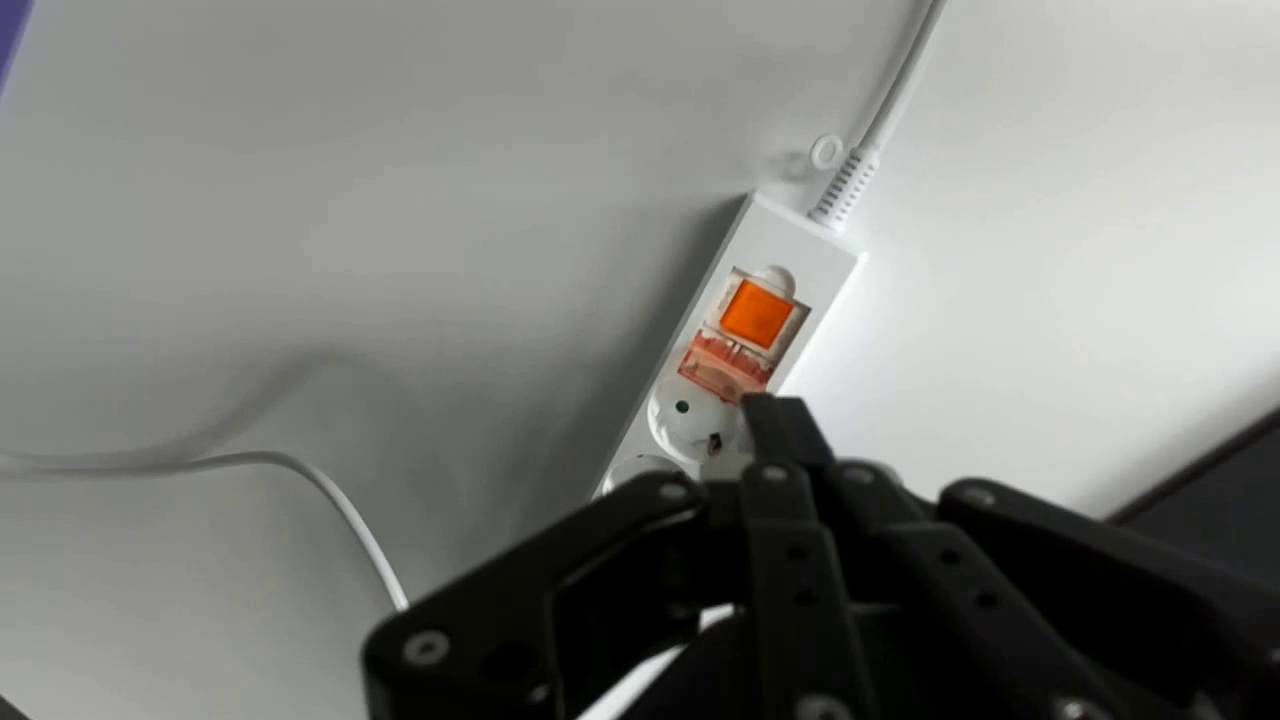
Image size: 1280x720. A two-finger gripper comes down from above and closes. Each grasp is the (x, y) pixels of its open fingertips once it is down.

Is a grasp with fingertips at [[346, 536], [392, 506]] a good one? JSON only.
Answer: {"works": true}

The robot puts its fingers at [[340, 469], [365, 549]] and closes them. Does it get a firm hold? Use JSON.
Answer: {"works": false, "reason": "slips"}

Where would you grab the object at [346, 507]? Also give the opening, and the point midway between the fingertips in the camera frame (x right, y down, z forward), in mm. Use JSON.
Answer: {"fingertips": [[355, 562], [412, 509]], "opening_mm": 48, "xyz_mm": [-132, 87, 372]}

